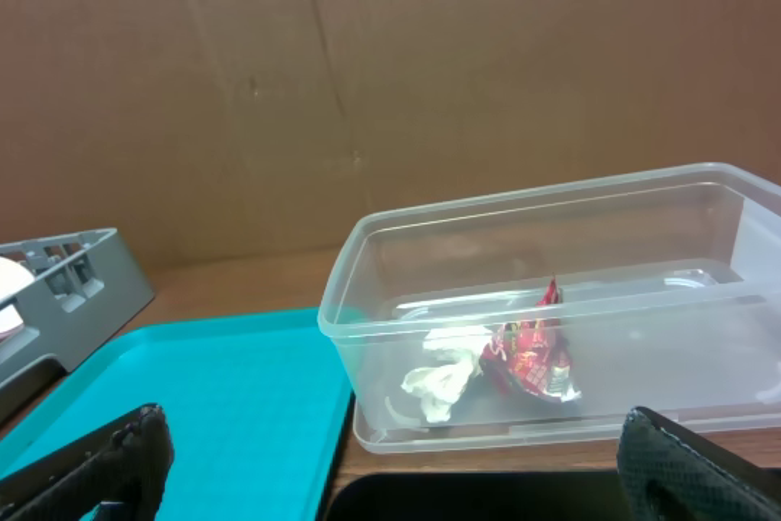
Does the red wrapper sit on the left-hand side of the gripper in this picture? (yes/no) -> no
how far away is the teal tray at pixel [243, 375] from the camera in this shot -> 43.1 cm
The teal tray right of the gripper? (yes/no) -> no
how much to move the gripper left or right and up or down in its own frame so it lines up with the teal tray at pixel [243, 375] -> left: 13.9 cm, then down: 20.5 cm
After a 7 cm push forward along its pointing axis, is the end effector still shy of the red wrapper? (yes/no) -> yes
